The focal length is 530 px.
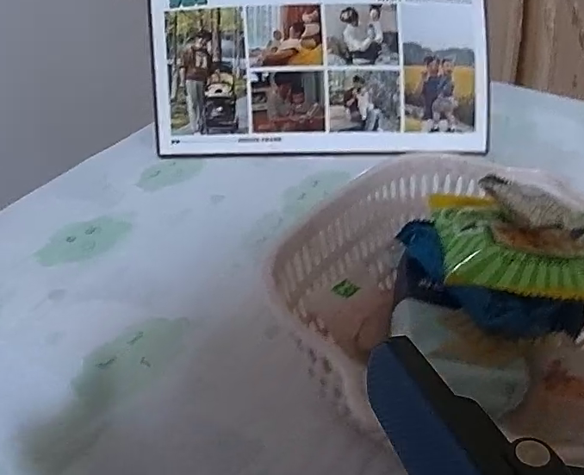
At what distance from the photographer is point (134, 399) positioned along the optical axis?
234mm

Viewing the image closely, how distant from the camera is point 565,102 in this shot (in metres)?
0.475

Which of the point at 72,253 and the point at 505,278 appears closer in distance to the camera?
the point at 505,278

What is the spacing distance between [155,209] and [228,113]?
0.112 meters

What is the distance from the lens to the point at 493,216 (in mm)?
214

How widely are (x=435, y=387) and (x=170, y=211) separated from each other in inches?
11.85

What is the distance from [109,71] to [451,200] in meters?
0.890

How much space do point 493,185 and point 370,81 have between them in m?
0.240

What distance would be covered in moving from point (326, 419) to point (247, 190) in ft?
0.685

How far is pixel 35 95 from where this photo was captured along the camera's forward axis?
825mm

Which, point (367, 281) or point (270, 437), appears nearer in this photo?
point (270, 437)

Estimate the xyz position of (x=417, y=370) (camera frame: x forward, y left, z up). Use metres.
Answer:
(0.103, -0.026, -0.027)

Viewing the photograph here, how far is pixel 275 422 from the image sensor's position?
0.229 m

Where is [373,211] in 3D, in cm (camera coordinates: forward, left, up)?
(26.4, -4.1, 1.2)

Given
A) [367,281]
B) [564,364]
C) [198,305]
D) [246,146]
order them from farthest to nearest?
[246,146] > [198,305] > [367,281] > [564,364]

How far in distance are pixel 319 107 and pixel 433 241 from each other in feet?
0.733

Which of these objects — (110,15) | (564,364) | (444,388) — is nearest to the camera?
(444,388)

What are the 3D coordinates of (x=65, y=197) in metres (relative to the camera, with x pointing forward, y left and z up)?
(0.382, 0.174, 0.030)

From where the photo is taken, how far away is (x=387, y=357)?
110 millimetres

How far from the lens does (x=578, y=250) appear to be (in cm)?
18.9

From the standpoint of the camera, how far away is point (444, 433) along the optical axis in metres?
0.085

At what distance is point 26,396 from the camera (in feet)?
0.747

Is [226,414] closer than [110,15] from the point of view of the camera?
Yes
